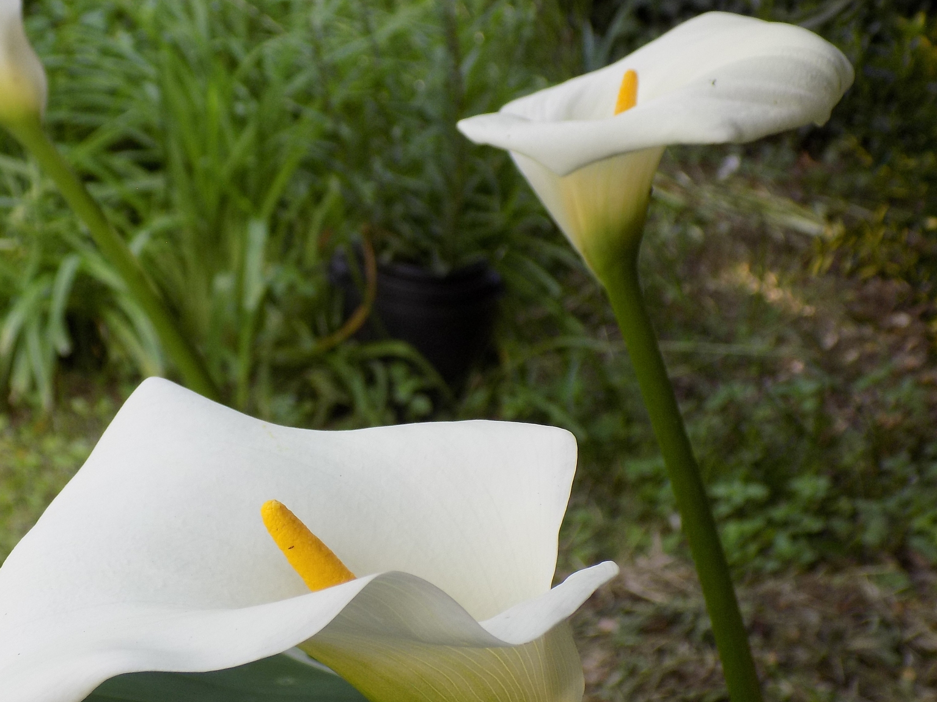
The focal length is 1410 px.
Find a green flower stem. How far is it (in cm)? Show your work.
Pixel: (116, 255)
Edges: (26, 125), (216, 395)
Size in the image = √((216 − 26)² + (395 − 125)²) = 330 px
Physical size ≈ 12.7 cm
Depth = focal length × physical size / size in the image = 1410 × 12.7 / 330 = 54.3 cm
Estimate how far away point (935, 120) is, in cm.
75.4
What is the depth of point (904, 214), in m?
0.79
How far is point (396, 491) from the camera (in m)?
0.40
